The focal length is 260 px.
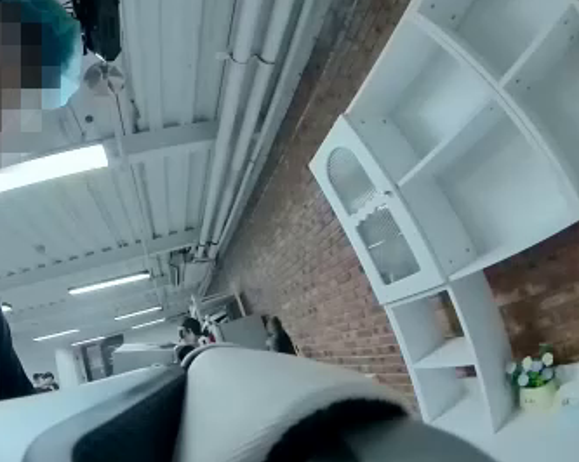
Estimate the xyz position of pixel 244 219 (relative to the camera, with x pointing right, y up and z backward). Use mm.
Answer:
(-491, 127, -2892)

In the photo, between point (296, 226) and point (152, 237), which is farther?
point (152, 237)

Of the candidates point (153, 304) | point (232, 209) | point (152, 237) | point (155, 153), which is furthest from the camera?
point (153, 304)

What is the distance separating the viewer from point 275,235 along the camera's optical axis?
7.714ft

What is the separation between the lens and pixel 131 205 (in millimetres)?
2406

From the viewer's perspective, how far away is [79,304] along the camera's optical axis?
3073 millimetres

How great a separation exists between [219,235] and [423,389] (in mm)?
2610

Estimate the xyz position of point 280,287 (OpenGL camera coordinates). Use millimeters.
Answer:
(-70, -532, -2497)

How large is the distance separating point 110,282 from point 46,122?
2.50m

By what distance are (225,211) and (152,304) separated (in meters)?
2.22

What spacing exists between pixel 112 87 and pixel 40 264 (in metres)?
3.08

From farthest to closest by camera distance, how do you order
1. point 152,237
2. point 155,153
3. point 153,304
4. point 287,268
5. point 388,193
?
point 153,304 > point 152,237 > point 287,268 > point 155,153 > point 388,193

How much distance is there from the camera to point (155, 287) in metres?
3.47

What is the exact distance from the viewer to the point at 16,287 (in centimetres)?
218.7

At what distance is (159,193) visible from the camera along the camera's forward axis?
2486 millimetres

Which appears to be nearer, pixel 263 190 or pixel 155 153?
pixel 155 153

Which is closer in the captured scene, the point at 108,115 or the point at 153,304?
the point at 108,115

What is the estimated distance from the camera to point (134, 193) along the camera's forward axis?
2266 millimetres

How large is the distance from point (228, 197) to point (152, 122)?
96.6cm

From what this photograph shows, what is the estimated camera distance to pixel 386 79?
33.49 inches

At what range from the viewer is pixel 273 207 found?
2.26 m

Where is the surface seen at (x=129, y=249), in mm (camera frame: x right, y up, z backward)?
(-2119, -244, -3070)

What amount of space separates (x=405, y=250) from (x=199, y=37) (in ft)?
5.17
